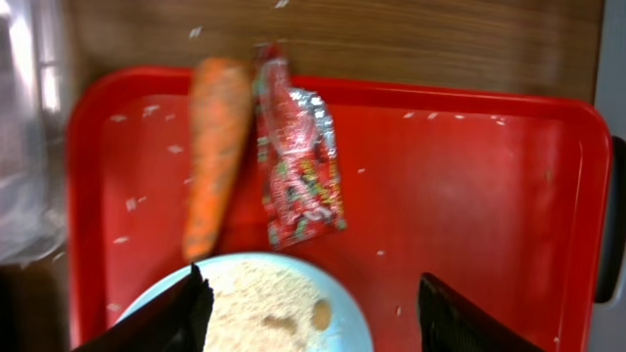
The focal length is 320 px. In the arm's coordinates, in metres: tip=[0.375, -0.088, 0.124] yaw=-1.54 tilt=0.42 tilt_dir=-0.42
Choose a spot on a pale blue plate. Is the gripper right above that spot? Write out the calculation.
Pale blue plate: at (346, 336)
Where the gripper would land: (276, 211)
Offset right in the picture ≈ 0.053 m
Offset up in the picture ≈ -0.099 m
Picture right, in the arm's axes = (cos(yaw), sin(yaw)) = (cos(-1.54), sin(-1.54)) = (0.031, -1.000)
Picture up, in the arm's axes = (-sin(yaw), cos(yaw)) = (1.000, 0.031)
Move = offset right * picture right + offset up * picture up = 0.053 * (0.031, -1.000) + (-0.099) * (1.000, 0.031) = (-0.097, -0.056) m
Target = tip + move = (0.375, -0.088) + (-0.097, -0.056) = (0.278, -0.144) m
Length of the move = sqrt((-0.097)^2 + (-0.056)^2) = 0.112 m
Lined up (within 0.02 m)? 0.112 >= 0.02, so no
